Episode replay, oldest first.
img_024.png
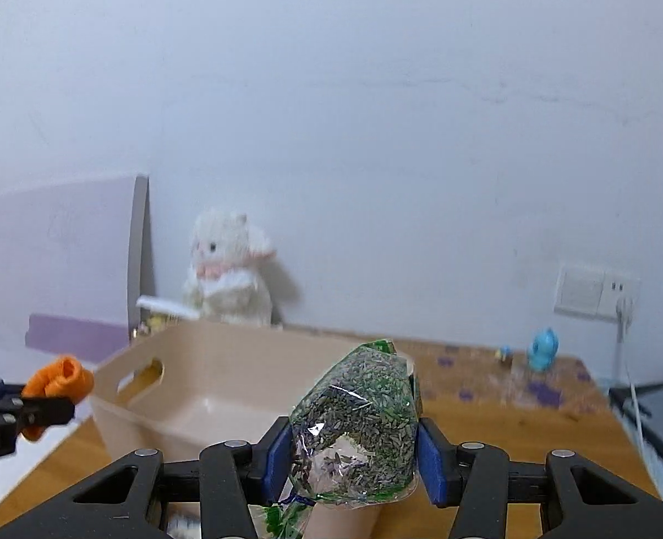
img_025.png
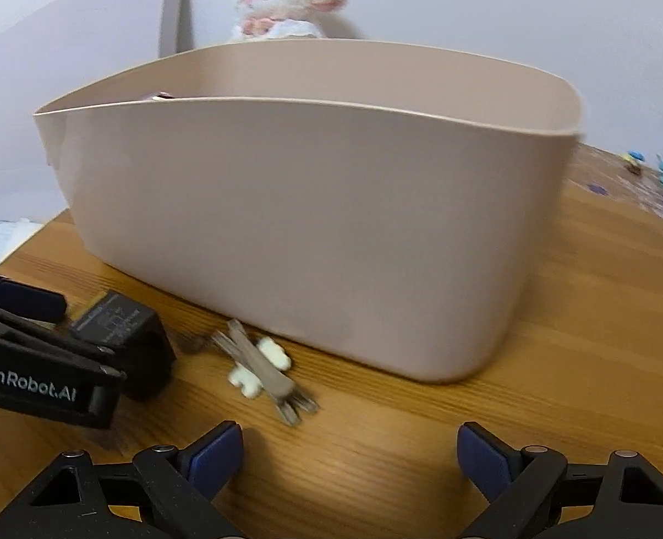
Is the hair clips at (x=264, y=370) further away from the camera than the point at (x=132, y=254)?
No.
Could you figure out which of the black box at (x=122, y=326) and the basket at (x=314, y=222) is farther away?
The black box.
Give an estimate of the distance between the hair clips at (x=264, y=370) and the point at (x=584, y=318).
182 millimeters.
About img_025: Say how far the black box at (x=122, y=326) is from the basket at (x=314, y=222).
102 millimeters.
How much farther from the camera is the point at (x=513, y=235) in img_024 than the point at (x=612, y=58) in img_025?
247 millimeters.
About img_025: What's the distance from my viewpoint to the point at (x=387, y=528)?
124 millimeters.
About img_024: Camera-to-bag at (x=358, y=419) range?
121 millimeters.
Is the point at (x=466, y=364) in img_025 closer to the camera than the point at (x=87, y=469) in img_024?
Yes.
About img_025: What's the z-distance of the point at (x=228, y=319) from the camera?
211 millimeters.
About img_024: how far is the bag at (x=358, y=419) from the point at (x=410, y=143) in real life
609 millimeters.
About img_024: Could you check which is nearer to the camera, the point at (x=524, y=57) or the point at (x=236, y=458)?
The point at (x=236, y=458).
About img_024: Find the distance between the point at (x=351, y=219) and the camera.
713 millimeters.
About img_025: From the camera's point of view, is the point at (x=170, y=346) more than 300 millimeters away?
No.
